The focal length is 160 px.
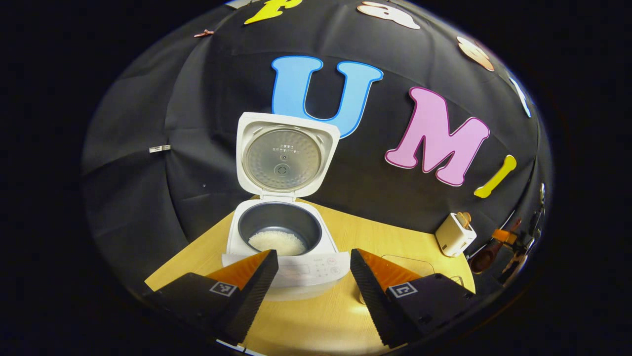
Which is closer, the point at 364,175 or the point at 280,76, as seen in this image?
the point at 280,76

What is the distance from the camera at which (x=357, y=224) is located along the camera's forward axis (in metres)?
0.661

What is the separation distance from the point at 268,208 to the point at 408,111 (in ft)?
1.677

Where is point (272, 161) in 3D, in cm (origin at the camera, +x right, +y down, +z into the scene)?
(-10.6, -5.7, 38.1)

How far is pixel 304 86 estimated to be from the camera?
0.387 metres

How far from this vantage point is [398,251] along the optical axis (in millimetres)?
523

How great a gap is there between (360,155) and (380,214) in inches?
13.05

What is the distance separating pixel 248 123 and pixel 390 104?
37.7 centimetres

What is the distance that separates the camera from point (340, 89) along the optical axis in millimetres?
371

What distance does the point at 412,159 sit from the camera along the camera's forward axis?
44.3cm

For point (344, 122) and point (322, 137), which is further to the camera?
point (344, 122)

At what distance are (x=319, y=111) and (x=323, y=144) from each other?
14.1 cm

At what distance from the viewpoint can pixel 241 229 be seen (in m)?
0.321

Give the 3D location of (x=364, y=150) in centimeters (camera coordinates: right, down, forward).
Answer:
(15.4, -11.5, 47.5)

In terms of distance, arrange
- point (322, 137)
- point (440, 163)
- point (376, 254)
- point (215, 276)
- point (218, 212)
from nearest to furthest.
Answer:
1. point (215, 276)
2. point (322, 137)
3. point (440, 163)
4. point (376, 254)
5. point (218, 212)

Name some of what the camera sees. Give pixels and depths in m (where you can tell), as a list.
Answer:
- yellow wooden table (316,317)
- rice cooker (283,238): 0.441 m

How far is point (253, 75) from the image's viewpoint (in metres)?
0.385

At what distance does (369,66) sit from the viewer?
0.304 meters
